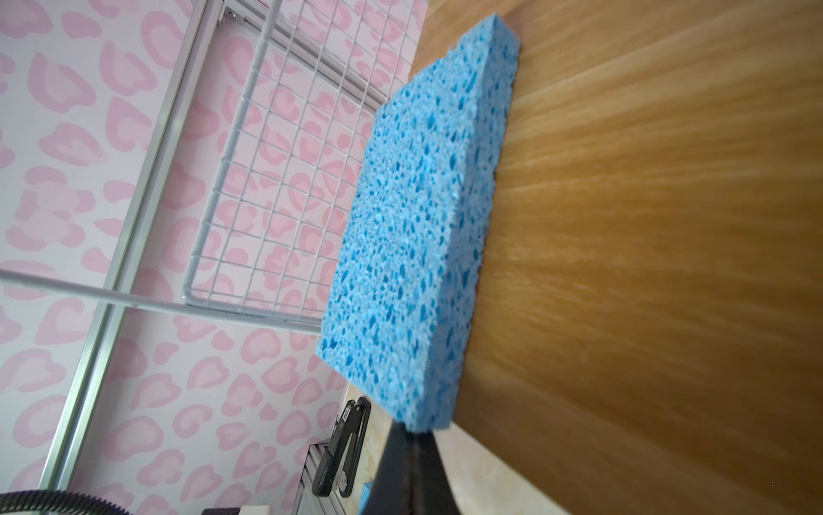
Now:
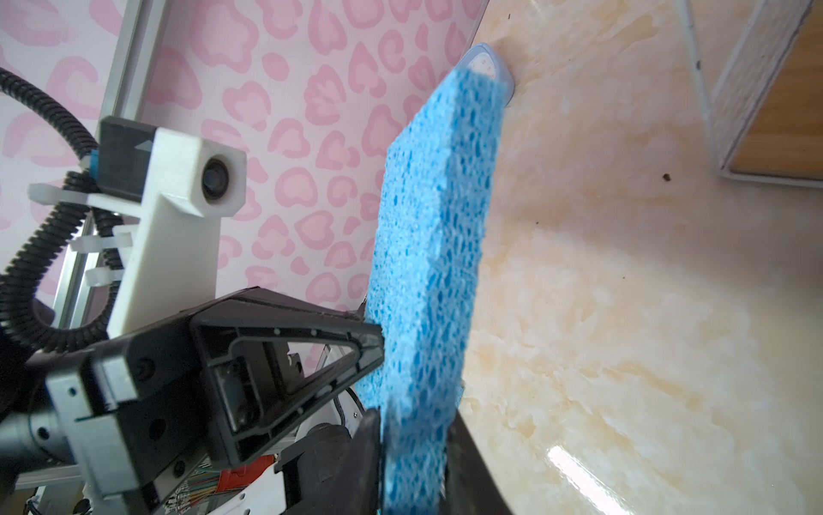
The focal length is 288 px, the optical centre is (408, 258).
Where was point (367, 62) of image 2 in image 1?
[314, 232]
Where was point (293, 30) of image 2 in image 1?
[250, 227]
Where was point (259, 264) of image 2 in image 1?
[229, 421]
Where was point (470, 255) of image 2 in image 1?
moved
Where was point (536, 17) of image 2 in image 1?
hidden
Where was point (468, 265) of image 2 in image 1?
moved
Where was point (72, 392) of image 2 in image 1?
out of view
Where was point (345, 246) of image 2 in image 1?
[310, 382]
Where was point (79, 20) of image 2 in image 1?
[72, 270]
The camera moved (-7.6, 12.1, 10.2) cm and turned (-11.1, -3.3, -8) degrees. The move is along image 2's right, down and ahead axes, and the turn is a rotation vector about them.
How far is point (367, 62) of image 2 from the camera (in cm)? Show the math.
Same point in image 1: (314, 232)
Lens distortion: small, but non-square pixels can throw off triangulation
Depth ≈ 49.2 cm
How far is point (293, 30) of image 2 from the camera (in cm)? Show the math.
Same point in image 1: (250, 227)
Lens distortion: small, but non-square pixels can throw off triangulation
Depth ≈ 42.9 cm
